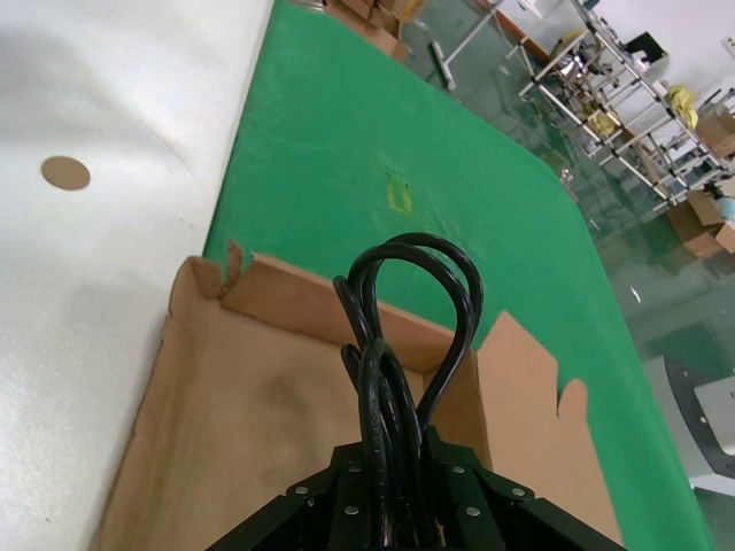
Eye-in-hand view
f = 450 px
Q: From this vantage point, how far off is the surface at (x=620, y=336)?
1. 24.3 in 2. 71.5 in 3. 41.7 in
A: 1
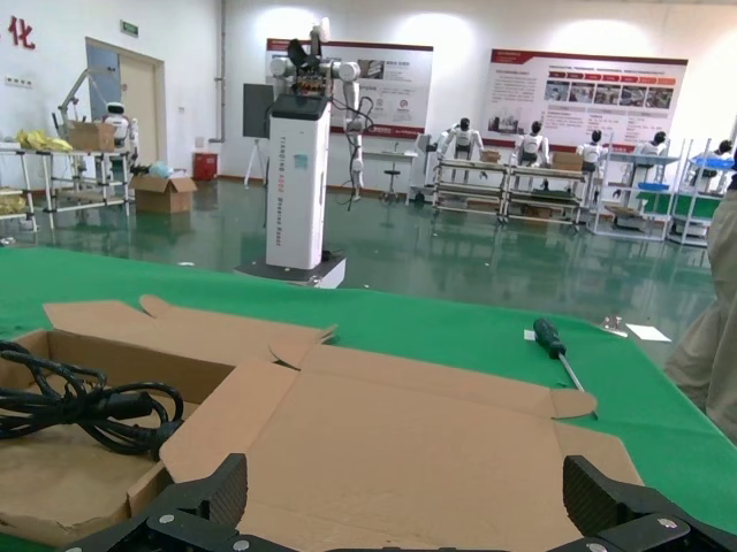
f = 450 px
Q: From this vantage point, how far off is the broad lid at (x=404, y=427)?
1. 1.9 in 2. 3.8 in 3. 14.3 in 4. 7.3 in
A: 3
